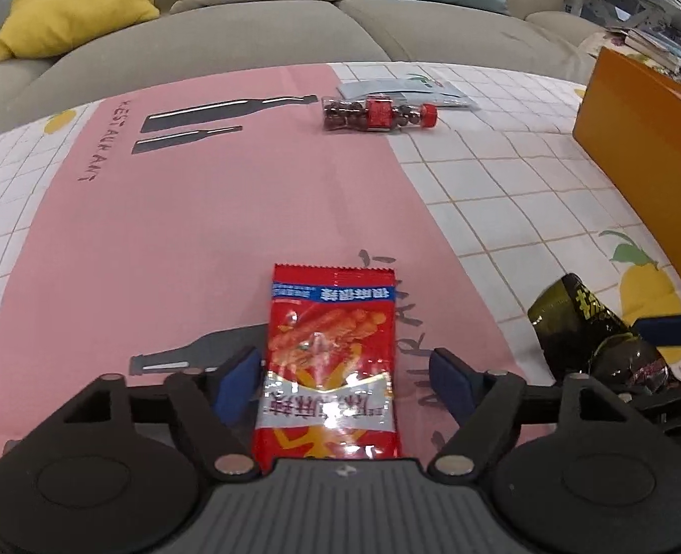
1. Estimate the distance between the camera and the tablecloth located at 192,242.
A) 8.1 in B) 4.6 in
A) 8.1 in
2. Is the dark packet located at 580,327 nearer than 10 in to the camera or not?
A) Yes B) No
A) Yes
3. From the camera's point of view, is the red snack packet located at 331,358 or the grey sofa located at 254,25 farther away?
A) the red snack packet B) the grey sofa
B) the grey sofa
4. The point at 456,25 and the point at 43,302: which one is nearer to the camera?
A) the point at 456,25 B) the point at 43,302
B) the point at 43,302
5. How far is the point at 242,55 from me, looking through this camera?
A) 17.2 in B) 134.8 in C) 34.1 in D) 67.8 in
A) 17.2 in
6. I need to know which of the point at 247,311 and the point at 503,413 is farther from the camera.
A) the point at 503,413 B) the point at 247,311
B) the point at 247,311
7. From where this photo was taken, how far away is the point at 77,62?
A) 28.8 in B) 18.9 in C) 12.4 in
B) 18.9 in
